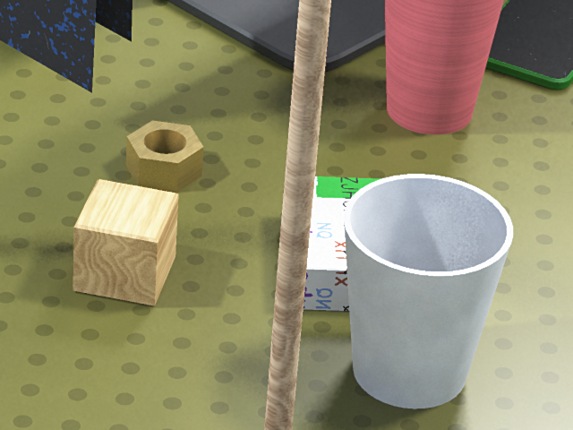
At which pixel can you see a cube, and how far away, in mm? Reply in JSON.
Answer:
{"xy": [125, 242], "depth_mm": 1221}

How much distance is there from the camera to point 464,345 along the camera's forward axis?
117.0 cm

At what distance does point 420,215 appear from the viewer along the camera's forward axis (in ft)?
3.937

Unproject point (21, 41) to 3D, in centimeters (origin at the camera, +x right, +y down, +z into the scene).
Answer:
(-10.9, -7.1, 96.1)

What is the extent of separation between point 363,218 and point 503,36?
0.326m

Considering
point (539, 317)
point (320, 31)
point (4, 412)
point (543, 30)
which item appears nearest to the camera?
point (320, 31)

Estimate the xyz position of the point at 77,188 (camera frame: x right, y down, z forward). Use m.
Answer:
(-0.118, -0.015, 1.325)

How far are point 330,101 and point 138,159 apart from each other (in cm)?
14.9

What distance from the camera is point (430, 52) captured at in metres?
1.351

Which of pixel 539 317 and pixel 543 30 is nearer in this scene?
pixel 539 317

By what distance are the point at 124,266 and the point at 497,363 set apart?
0.663ft

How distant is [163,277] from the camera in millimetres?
1252

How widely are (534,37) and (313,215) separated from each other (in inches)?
10.69

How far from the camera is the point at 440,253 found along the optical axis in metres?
1.208

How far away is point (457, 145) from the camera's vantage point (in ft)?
4.544

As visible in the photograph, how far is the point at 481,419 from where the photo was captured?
3.897ft

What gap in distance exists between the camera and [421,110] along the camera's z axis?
138.1cm
